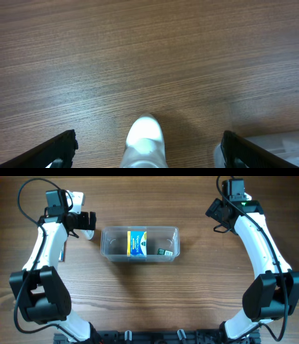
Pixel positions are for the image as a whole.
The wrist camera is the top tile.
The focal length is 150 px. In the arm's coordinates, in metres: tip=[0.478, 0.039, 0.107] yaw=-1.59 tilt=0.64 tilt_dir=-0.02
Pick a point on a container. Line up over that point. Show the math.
Container: pixel (266, 144)
Where the gripper would land: (149, 123)
Error right in the picture ≈ 0.164 m
Error up in the picture ≈ -0.028 m
Picture right, in the arm's axes = (cos(yaw), sin(yaw)) = (cos(-1.59), sin(-1.59)) = (-0.019, -1.000)
Picture up, in the arm's axes = (-sin(yaw), cos(yaw)) = (1.000, -0.019)
Move = error right × picture right + error up × picture up = 0.164 × (-0.019, -1.000) + (-0.028) × (1.000, -0.019) = (-0.031, -0.163) m
New position = tip + move = (0.478, 0.039) + (-0.031, -0.163) = (0.447, -0.124) m
Length of the move = √((-0.031)² + (-0.163)²) = 0.166 m
Lined up before the move (within 0.02 m)? 0.166 ≥ 0.02, so no
